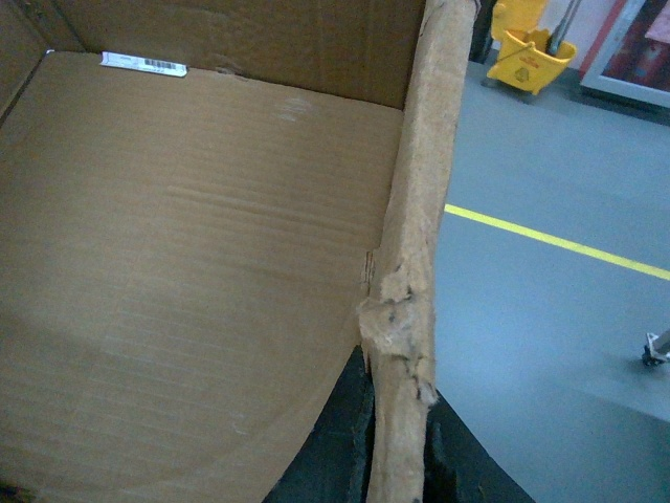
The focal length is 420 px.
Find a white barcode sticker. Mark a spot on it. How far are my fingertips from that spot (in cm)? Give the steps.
Where the fingertips would meet: pixel (379, 354), depth ≈ 10.1 cm
White barcode sticker: pixel (144, 64), depth ≈ 31.3 cm
Forward = object depth - fingertip depth = 31.3 - 10.1 = 21.2 cm
Right of the fingertips ≈ -15.7 cm
Down from the fingertips ≈ -16.9 cm
Distance = √(forward² + right² + down²) = √(21.2² + (-15.7)² + (-16.9)²) = 31.3 cm
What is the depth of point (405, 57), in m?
0.257
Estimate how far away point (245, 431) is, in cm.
22.2
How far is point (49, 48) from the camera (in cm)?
32.1
